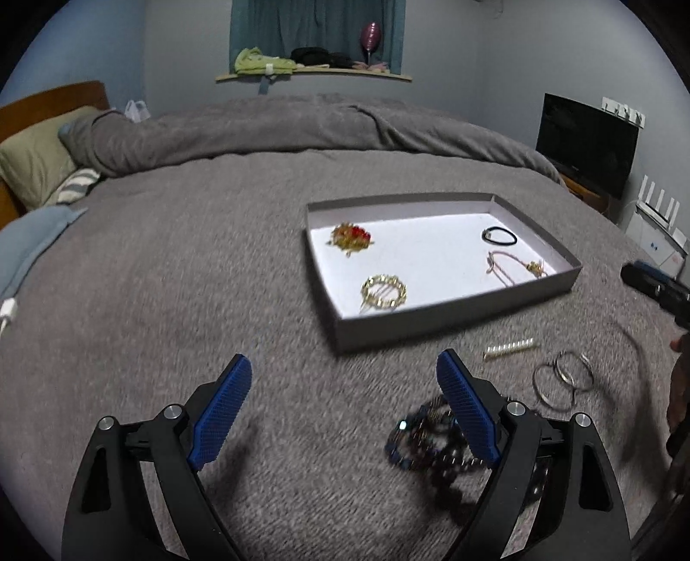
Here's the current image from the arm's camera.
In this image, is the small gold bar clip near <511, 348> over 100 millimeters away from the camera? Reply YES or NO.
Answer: YES.
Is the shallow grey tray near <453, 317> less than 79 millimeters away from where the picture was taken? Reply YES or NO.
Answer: NO.
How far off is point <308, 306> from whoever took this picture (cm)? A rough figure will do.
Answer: I'd say 22 centimeters.
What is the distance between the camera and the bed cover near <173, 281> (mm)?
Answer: Roughly 235 millimeters.
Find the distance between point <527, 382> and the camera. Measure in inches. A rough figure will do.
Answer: Looks like 6 inches.
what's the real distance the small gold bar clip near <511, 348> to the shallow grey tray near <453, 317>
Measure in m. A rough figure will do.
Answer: I'd say 0.06 meters.
